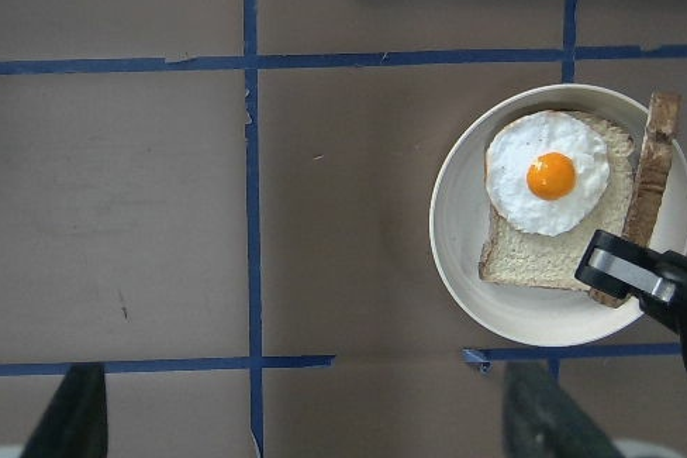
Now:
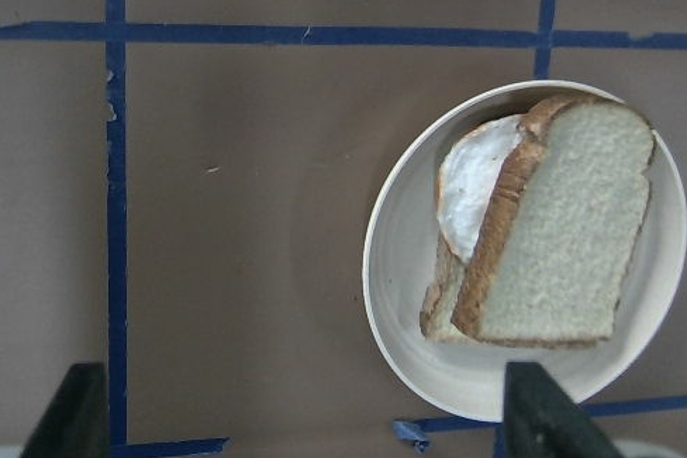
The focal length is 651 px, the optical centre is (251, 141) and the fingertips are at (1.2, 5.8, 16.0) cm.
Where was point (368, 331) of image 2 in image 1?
[438, 277]
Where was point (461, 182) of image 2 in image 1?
[502, 161]
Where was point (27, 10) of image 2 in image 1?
[192, 50]
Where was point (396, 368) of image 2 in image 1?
[463, 305]
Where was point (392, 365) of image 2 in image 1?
[459, 303]
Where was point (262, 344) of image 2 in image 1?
[358, 285]
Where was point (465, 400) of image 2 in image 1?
[519, 331]
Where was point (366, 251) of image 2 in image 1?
[433, 214]
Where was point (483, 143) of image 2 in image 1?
[519, 132]
